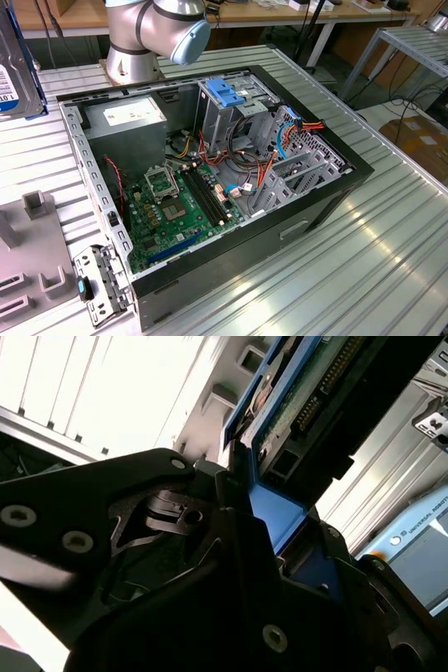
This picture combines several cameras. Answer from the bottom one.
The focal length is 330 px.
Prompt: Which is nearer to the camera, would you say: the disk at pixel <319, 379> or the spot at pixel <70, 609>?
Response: spot at pixel <70, 609>

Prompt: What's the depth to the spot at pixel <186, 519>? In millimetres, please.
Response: 112

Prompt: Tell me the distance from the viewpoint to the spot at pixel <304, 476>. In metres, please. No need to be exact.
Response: 0.13

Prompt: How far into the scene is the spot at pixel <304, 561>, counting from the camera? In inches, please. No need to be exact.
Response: 5

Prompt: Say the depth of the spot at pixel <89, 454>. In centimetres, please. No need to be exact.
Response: 49

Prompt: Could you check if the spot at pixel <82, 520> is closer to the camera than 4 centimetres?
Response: nope

